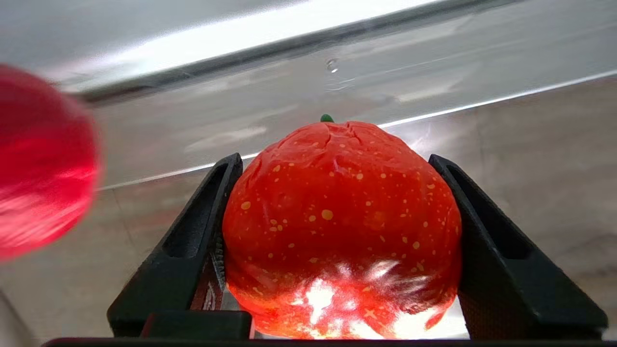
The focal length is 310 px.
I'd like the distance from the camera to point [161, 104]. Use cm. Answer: 22.6 cm
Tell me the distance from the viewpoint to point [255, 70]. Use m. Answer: 0.220 m
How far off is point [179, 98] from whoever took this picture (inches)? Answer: 8.9 in
